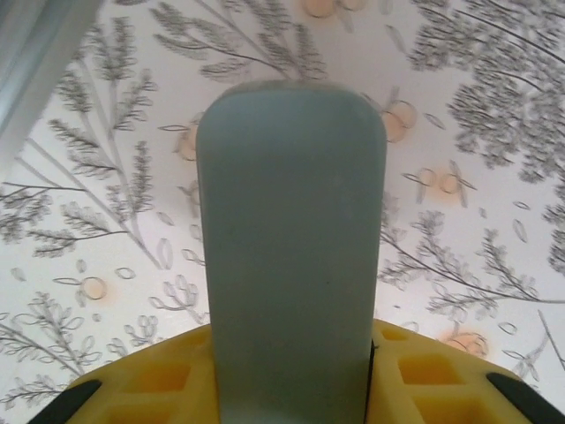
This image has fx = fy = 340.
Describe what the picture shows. A gripper with yellow and black parts holds a smooth grey-green block with rounded corners above a white surface patterned with dark line-drawn plants and pale orange dots.
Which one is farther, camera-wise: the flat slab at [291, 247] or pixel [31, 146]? pixel [31, 146]
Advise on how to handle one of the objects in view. Grip the grey-green block evenly on its two long sides and keep it steady so its smooth surface doesn't slip.
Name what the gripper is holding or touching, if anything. a grey-green rounded block
